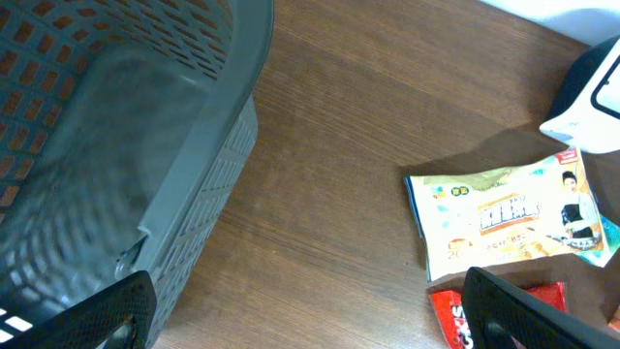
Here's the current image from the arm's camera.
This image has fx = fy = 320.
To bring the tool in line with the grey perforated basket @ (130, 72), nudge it left.
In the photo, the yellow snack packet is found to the right of the gripper.
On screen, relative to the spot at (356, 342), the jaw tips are higher.
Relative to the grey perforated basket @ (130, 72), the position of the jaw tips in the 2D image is lower.
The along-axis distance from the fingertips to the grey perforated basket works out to 34.9 centimetres.
